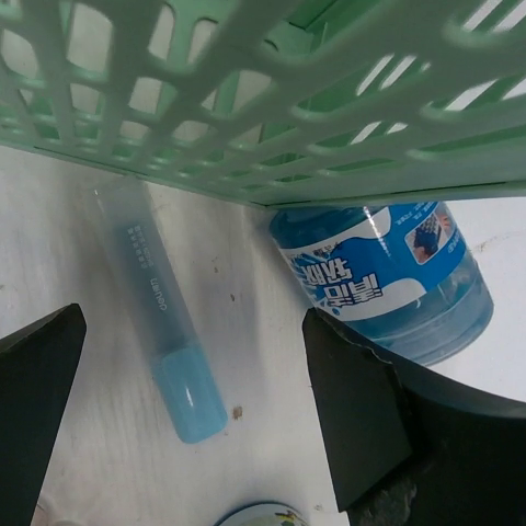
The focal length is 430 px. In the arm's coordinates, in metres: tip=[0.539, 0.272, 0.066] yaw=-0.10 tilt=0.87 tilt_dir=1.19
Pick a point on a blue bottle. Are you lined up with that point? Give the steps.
Blue bottle: at (393, 271)
Where the gripper would land if lowered vertically: (173, 305)
Error right in the image: about 0.065 m
Error up in the image: about 0.017 m
Image right, in the arm's axes = (cos(yaw), sin(yaw)) = (cos(-0.10), sin(-0.10)) = (0.995, -0.100)
Image up, in the arm's axes = (-sin(yaw), cos(yaw)) = (0.100, 0.995)
Move = error right * image right + error up * image up = 0.065 * (0.995, -0.100) + 0.017 * (0.100, 0.995) = (0.066, 0.010) m
New position = tip + move = (0.539, 0.272) + (0.066, 0.010) = (0.605, 0.282) m
Distance to move = sqrt(0.066^2 + 0.010^2) = 0.067 m
Lined up (within 0.02 m)? 0.067 >= 0.02, so no
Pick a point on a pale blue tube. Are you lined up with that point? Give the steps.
Pale blue tube: at (128, 230)
Where the gripper would land if lowered vertically: (173, 305)
Error right in the image: about -0.018 m
Error up in the image: about 0.030 m
Image right, in the arm's axes = (cos(yaw), sin(yaw)) = (cos(-0.10), sin(-0.10)) = (0.995, -0.100)
Image up, in the arm's axes = (-sin(yaw), cos(yaw)) = (0.100, 0.995)
Move = error right * image right + error up * image up = -0.018 * (0.995, -0.100) + 0.030 * (0.100, 0.995) = (-0.015, 0.032) m
New position = tip + move = (0.539, 0.272) + (-0.015, 0.032) = (0.524, 0.304) m
Distance to move = sqrt((-0.015)^2 + 0.032^2) = 0.035 m
Lined up (within 0.02 m)? 0.035 >= 0.02, so no
